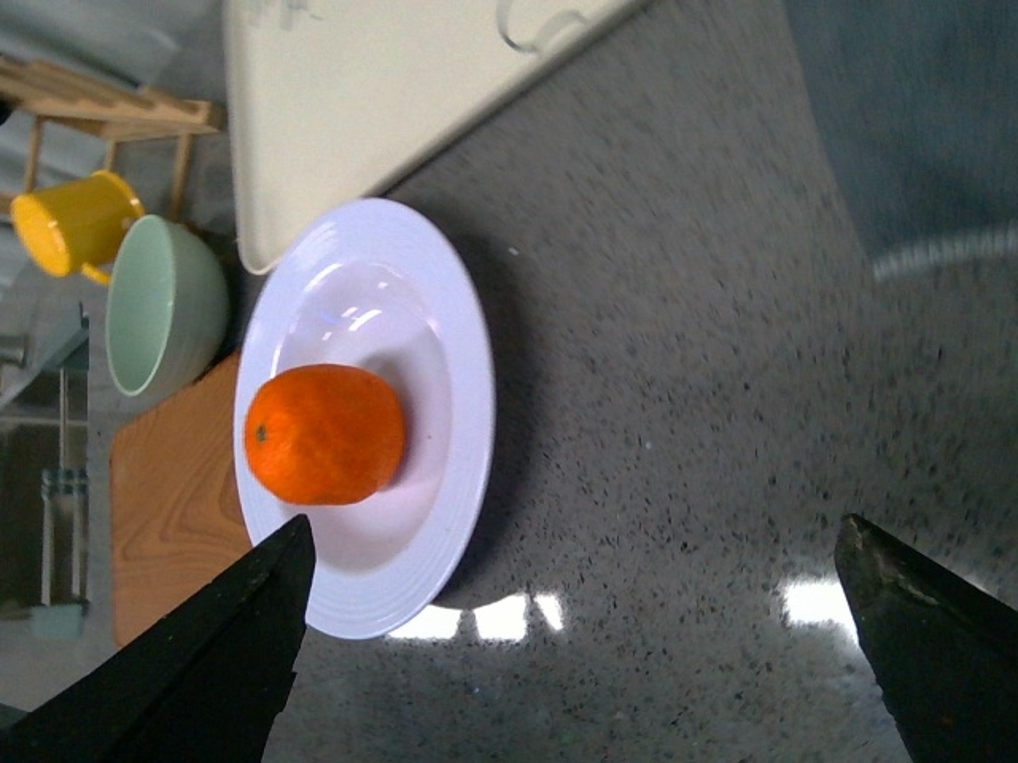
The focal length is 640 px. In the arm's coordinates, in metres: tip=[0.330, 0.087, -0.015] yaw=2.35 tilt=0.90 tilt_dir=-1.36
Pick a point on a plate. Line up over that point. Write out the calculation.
Plate: at (373, 293)
Where the gripper would land: (834, 448)
Gap right in the image ≈ -0.219 m
Gap up in the image ≈ 0.050 m
Image right, in the arm's axes = (cos(yaw), sin(yaw)) = (cos(2.35), sin(2.35)) = (-0.703, 0.711)
Image up, in the arm's axes = (-sin(yaw), cos(yaw)) = (-0.711, -0.703)
Move = gap right × image right + gap up × image up = -0.219 × (-0.703, 0.711) + 0.050 × (-0.711, -0.703) = (0.118, -0.191) m
Goal = tip + move = (0.330, 0.087) + (0.118, -0.191) = (0.448, -0.104) m
Length of the move = √(0.118² + (-0.191)²) = 0.225 m
Lined up before the move (within 0.02 m)? 0.225 ≥ 0.02, so no
